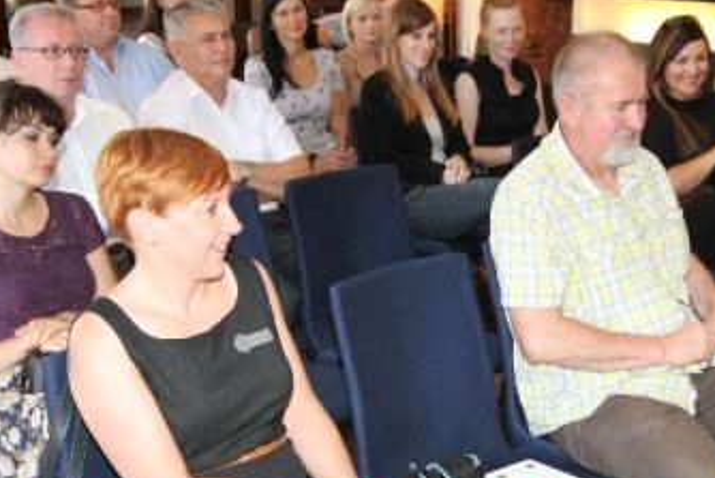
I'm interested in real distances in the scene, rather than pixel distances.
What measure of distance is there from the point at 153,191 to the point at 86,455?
1.51ft

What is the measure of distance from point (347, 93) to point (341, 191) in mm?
1750

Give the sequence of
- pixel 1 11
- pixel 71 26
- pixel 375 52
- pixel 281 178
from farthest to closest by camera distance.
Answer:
pixel 1 11 > pixel 375 52 > pixel 281 178 > pixel 71 26

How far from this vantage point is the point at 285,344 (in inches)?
90.9

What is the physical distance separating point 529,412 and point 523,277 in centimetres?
37

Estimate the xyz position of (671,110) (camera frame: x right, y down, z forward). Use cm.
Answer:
(108, -44, 427)

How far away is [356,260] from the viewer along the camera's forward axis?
3.66m

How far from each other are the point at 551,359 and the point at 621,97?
617 millimetres

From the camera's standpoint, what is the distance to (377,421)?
2598 mm

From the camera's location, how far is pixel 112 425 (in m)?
2.03

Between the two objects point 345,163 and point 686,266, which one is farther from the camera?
point 345,163

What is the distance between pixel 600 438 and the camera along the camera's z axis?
8.91 ft

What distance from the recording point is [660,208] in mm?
2978

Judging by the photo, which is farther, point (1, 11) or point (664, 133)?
point (1, 11)

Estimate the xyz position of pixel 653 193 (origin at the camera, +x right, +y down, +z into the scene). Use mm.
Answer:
(714, -108, 2986)

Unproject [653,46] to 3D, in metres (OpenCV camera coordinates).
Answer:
(1.03, -0.67, 4.33)

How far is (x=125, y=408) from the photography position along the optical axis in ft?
6.64

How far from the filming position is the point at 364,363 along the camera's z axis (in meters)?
2.58

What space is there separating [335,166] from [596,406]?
2296mm

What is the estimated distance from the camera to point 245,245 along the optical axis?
11.6 feet

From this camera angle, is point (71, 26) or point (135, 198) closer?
point (135, 198)

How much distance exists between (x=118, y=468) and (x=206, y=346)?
9.9 inches

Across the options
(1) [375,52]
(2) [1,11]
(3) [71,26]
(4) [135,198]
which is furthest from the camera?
(2) [1,11]
